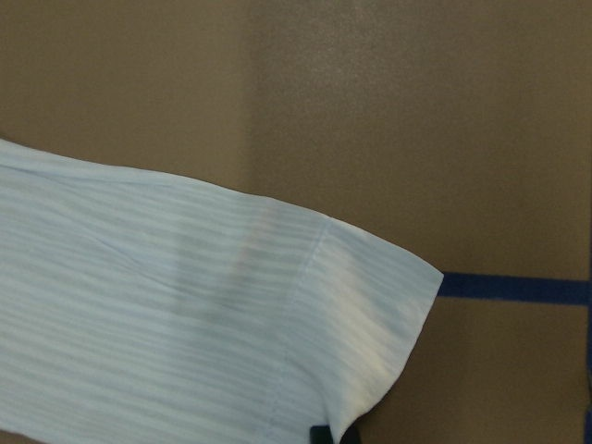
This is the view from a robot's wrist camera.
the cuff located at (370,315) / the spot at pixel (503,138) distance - 9.3 centimeters
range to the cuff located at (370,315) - 17.5 centimeters
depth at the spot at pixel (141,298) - 18.2 centimeters
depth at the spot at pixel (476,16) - 18.4 centimeters
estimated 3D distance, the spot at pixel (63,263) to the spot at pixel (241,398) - 9.6 centimeters
